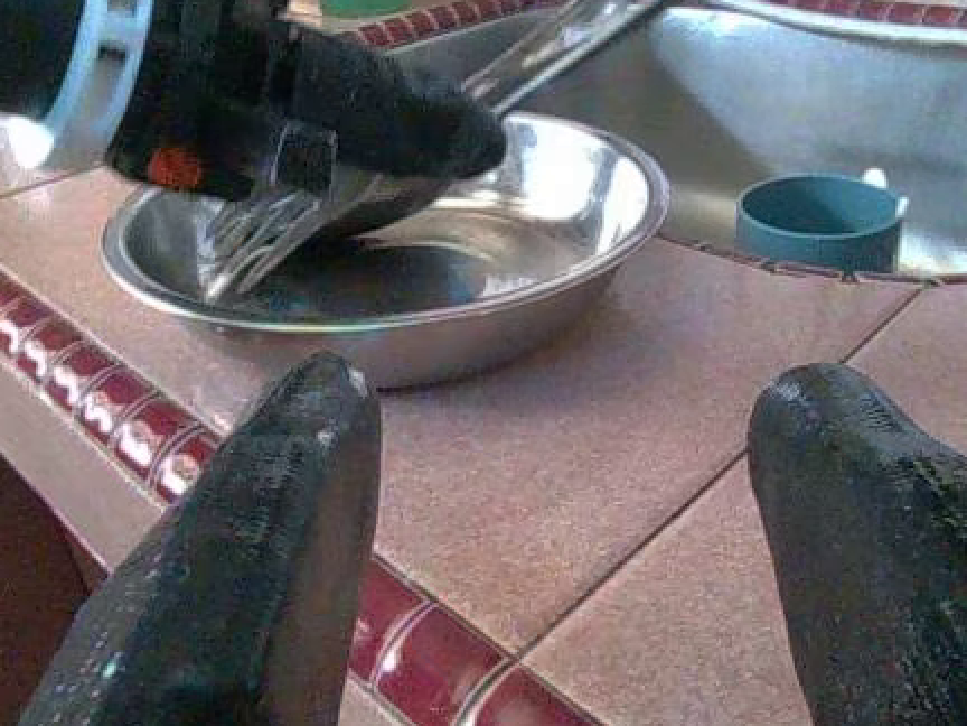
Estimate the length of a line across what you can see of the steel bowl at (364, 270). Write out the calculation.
Actual size ≈ 12.6 cm
Opposite edges: (167, 311), (663, 208)
Size in pixels = √((663 - 167)² + (311 - 208)²) = 507 px
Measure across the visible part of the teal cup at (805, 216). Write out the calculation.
Actual size ≈ 8.1 cm
Opposite edges: (738, 206), (900, 232)
Size in pixels = √((900 - 738)² + (232 - 206)²) = 164 px
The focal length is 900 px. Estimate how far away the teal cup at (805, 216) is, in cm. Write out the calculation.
Distance = focal length × actual size / size in pixels = 900 × 8.1 / 164 = 44.5 cm
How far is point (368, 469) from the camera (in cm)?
9.4
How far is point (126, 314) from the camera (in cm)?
26.8
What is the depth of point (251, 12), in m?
0.191
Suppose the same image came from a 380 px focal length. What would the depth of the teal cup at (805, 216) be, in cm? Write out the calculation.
Distance = focal length × actual size / size in pixels = 380 × 8.1 / 164 = 18.8 cm
